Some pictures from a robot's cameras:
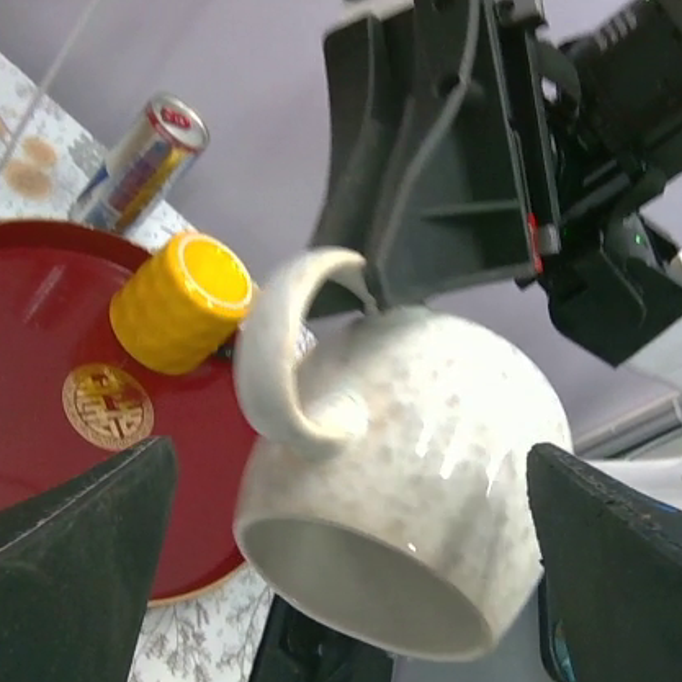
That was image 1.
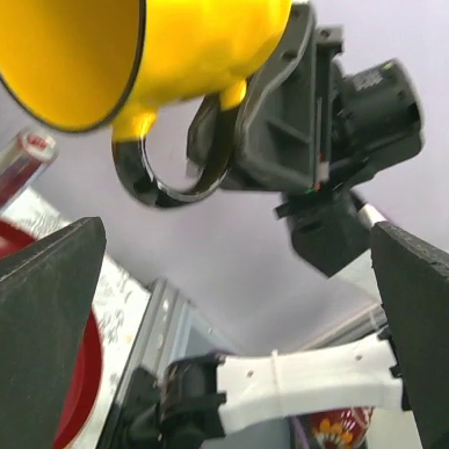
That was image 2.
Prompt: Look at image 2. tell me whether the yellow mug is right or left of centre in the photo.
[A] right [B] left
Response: [B] left

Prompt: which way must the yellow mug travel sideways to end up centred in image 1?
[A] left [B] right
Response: [B] right

